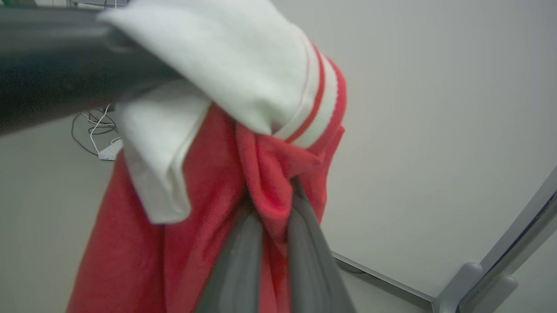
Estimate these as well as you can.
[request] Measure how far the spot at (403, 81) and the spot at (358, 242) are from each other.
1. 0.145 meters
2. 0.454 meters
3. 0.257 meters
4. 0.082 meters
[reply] 2.
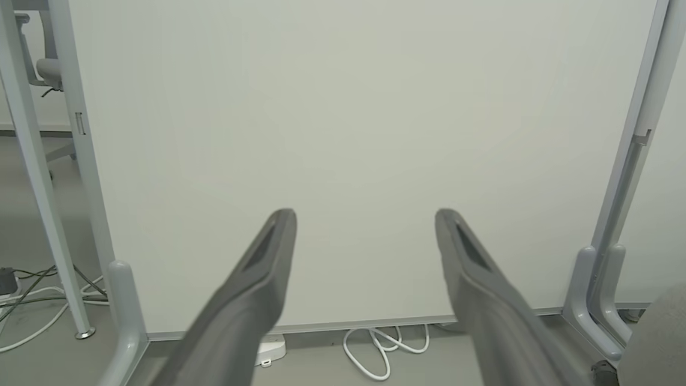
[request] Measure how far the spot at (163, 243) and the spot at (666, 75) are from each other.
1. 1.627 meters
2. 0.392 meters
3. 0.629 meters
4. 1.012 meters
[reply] 4.
